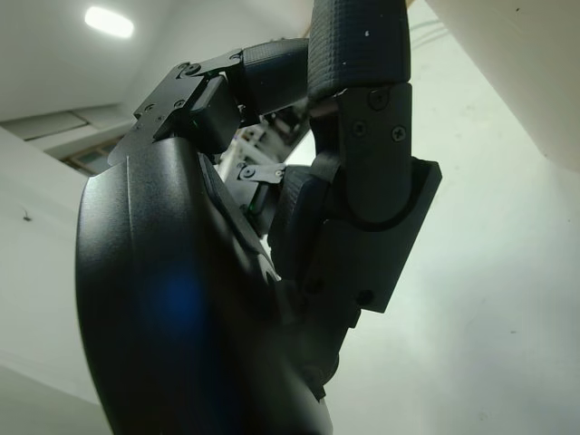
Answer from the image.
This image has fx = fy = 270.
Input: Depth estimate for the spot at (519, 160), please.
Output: 16.6 cm
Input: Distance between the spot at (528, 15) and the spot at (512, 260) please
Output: 11.4 cm
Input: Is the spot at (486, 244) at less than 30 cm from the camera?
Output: Yes
